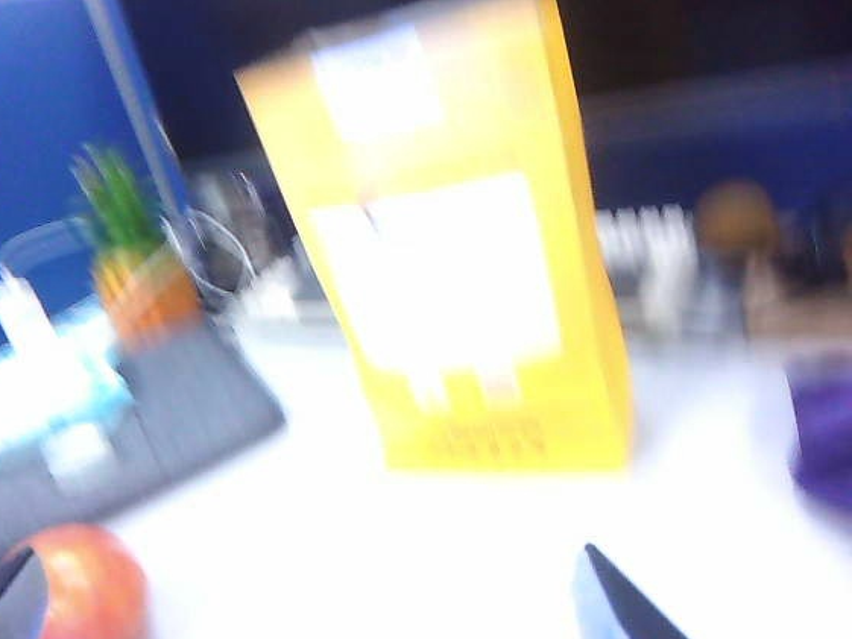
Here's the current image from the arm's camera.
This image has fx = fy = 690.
axial distance tip to the yellow paper bag near (418, 126): 0.25 m
L/R of the yellow paper bag near (418, 126) w.r.t. gripper: right
